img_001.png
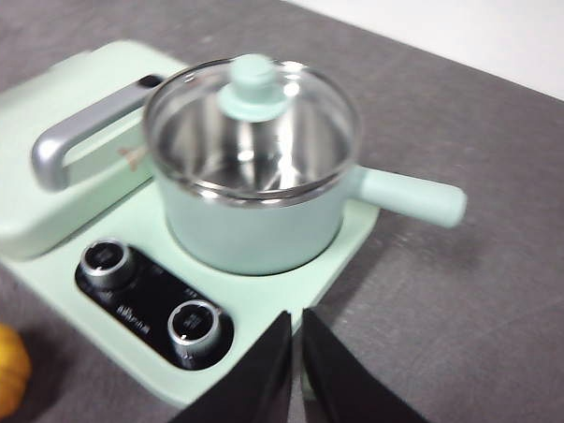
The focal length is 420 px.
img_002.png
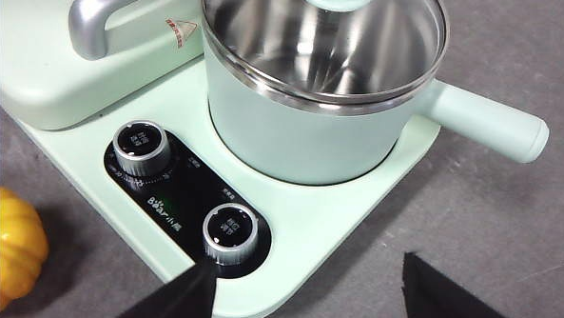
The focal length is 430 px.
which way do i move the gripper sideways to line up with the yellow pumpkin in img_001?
left
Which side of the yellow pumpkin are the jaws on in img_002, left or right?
right
